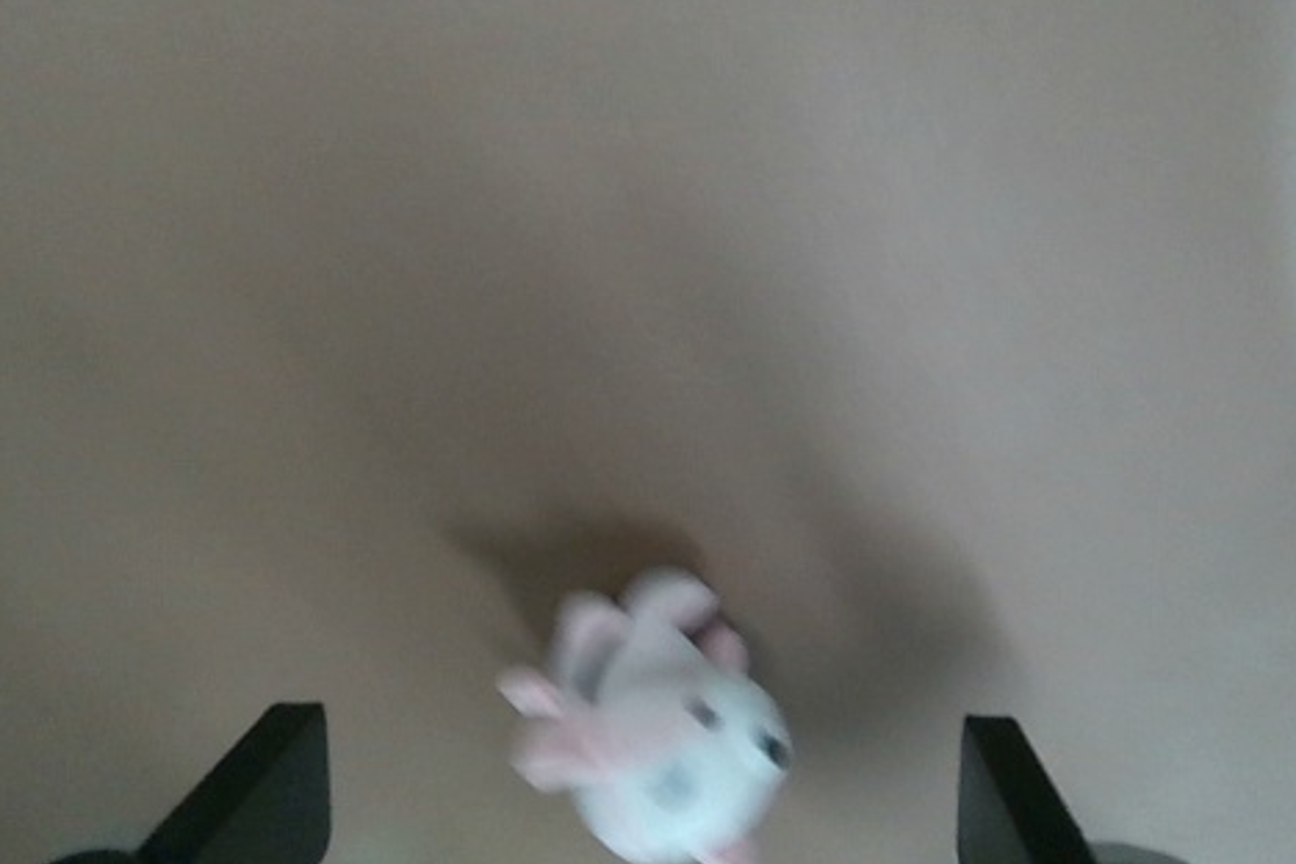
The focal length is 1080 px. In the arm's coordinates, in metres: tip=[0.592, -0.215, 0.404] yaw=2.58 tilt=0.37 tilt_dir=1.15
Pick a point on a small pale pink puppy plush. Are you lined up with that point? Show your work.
Small pale pink puppy plush: at (652, 724)
Spot straight below the gripper: (639, 142)
Error right in the picture ≈ -0.008 m
Error up in the picture ≈ -0.266 m
Picture right, in the arm's axes = (cos(yaw), sin(yaw)) = (cos(2.58), sin(2.58)) = (-0.846, 0.533)
Picture up, in the arm's axes = (-sin(yaw), cos(yaw)) = (-0.533, -0.846)
Move = error right × picture right + error up × picture up = -0.008 × (-0.846, 0.533) + (-0.266) × (-0.533, -0.846) = (0.149, 0.221) m
Target = tip + move = (0.592, -0.215) + (0.149, 0.221) = (0.741, 0.006) m
Length of the move = √(0.149² + 0.221²) = 0.267 m
Lined up (within 0.02 m)? 0.267 ≥ 0.02, so no
